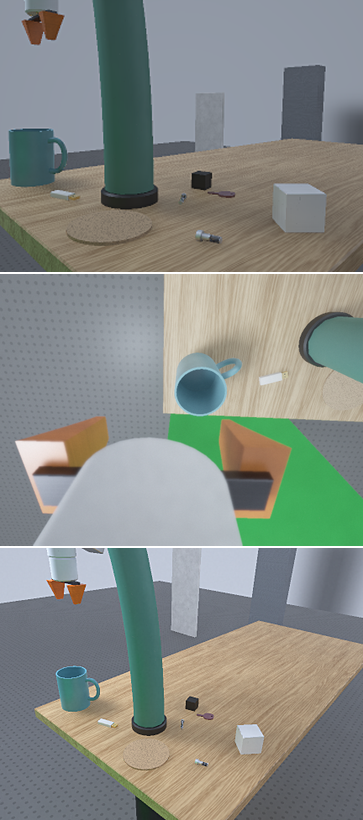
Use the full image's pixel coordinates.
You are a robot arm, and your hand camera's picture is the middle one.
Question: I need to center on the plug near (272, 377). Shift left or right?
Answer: right

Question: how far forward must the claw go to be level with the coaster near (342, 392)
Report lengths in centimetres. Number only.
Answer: 26.9

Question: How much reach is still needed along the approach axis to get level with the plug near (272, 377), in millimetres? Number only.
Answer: 265

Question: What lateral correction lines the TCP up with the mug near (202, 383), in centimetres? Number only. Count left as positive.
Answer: -5.0

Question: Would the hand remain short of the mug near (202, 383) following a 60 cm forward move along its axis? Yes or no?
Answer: no

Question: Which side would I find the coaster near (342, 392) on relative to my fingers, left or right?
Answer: right

